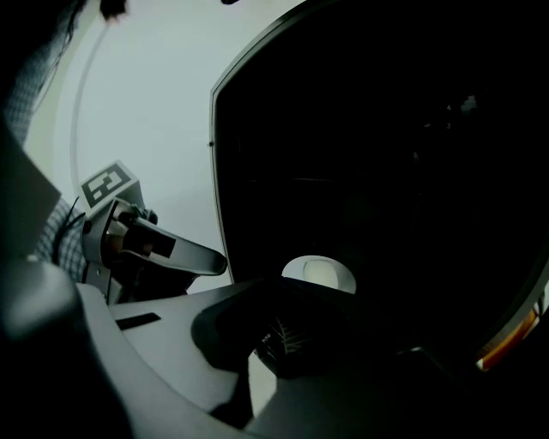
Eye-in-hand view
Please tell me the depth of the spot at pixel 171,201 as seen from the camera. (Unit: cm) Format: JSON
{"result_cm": 37.3}
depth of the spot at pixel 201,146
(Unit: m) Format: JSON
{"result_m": 0.385}
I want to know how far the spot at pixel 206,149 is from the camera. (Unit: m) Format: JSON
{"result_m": 0.400}
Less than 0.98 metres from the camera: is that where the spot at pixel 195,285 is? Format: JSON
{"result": true}
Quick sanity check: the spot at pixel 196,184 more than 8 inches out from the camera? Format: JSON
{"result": true}
